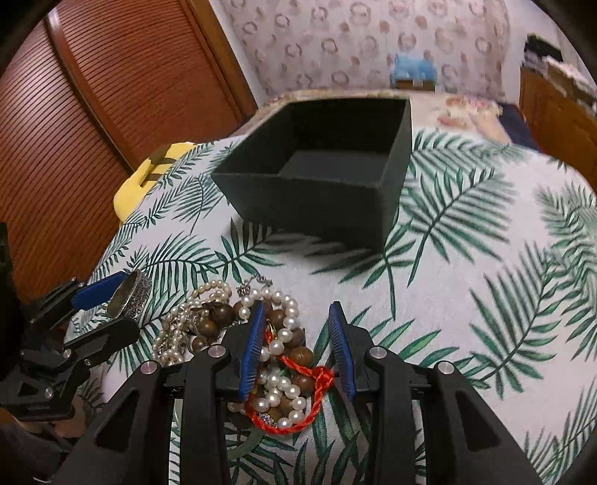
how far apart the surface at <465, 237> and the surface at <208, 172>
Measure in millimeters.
313mm
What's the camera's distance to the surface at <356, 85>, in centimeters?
153.2cm
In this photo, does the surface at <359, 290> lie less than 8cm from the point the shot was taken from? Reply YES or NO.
NO
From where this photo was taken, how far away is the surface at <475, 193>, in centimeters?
14.0cm
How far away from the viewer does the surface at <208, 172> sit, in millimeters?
296mm
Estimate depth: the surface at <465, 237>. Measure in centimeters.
12.6cm
